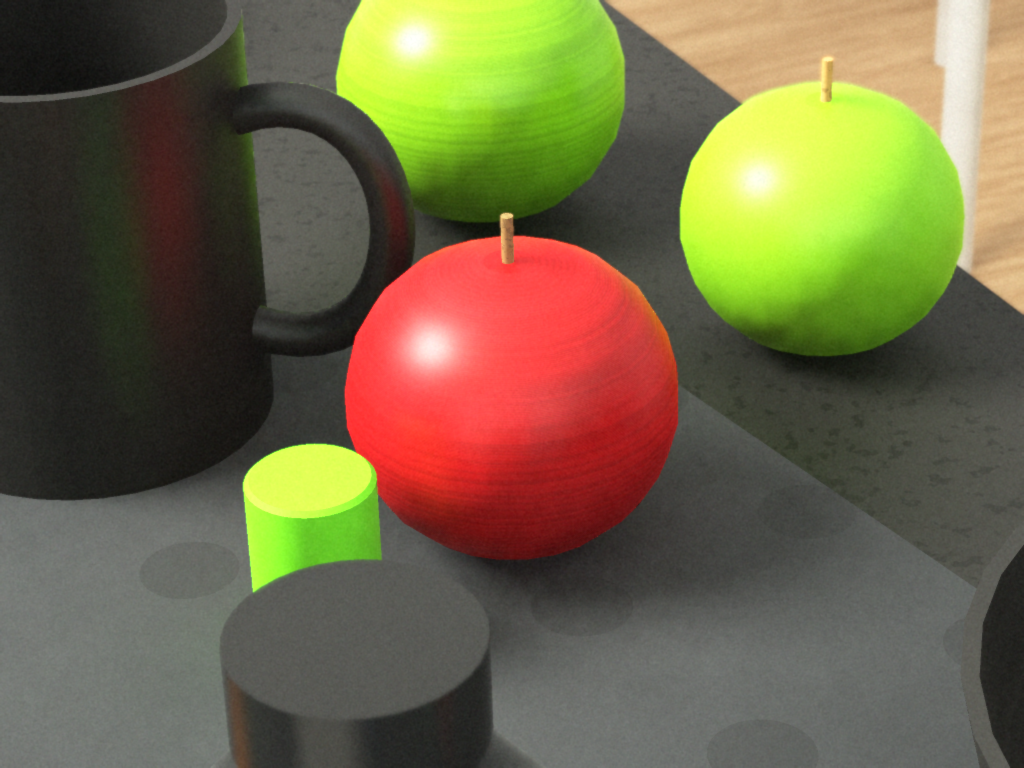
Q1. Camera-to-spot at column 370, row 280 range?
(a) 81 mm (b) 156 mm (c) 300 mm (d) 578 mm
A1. d

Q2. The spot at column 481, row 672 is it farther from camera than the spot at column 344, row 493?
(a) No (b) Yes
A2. a

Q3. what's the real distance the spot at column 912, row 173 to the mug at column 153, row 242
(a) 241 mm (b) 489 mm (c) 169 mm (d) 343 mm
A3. c

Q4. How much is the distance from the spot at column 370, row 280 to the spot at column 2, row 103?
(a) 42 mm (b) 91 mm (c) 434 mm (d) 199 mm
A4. b

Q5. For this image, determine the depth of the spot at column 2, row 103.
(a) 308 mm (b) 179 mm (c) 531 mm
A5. c

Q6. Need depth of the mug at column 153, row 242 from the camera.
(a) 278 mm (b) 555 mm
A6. b

